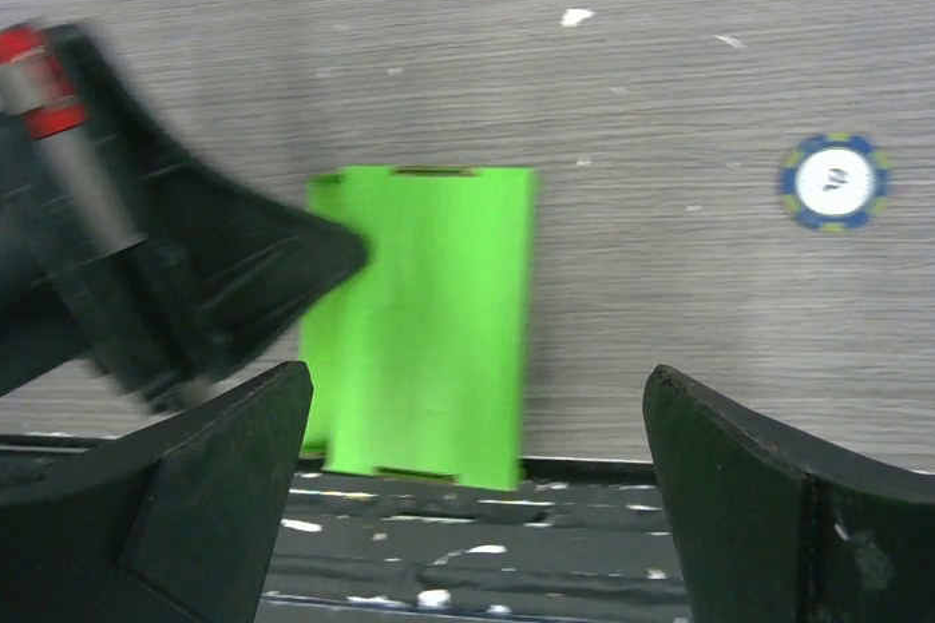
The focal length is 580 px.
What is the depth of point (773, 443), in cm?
9.2
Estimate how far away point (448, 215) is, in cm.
23.4
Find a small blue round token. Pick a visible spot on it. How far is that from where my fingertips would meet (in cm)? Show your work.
Where the fingertips would meet: pixel (472, 379), depth ≈ 14.9 cm
Small blue round token: pixel (835, 167), depth ≈ 22.8 cm
Forward = object depth - fingertip depth = 22.8 - 14.9 = 7.9 cm
Right of the fingertips ≈ 14.3 cm
Down from the fingertips ≈ -7.4 cm
Straight-line distance = √(forward² + right² + down²) = √(7.9² + 14.3² + (-7.4)²) = 17.9 cm
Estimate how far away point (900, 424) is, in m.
0.226
